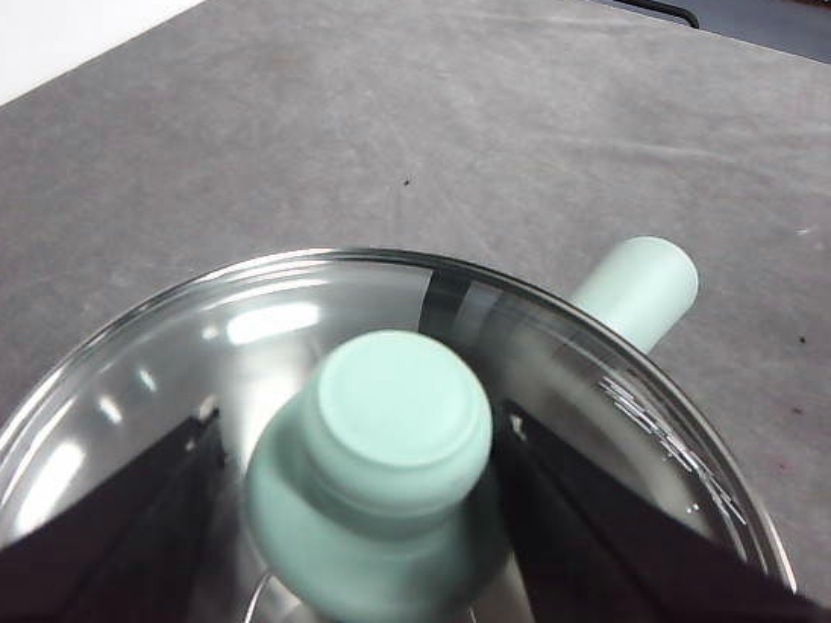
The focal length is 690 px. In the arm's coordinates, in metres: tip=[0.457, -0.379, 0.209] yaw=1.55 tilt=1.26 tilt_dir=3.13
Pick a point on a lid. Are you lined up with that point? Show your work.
Lid: pixel (235, 335)
Spot straight below the gripper: (362, 425)
Error right in the image ≈ -0.034 m
Error up in the image ≈ 0.054 m
Image right, in the arm's axes = (cos(yaw), sin(yaw)) = (cos(1.55), sin(1.55)) = (0.021, 1.000)
Image up, in the arm's axes = (-sin(yaw), cos(yaw)) = (-1.000, 0.021)
Move = error right × image right + error up × image up = -0.034 × (0.021, 1.000) + 0.054 × (-1.000, 0.021) = (-0.055, -0.033) m
Target = tip + move = (0.457, -0.379) + (-0.055, -0.033) = (0.402, -0.412) m
Length of the move = √((-0.055)² + (-0.033)²) = 0.064 m
Lined up (within 0.02 m)? 0.064 ≥ 0.02, so no
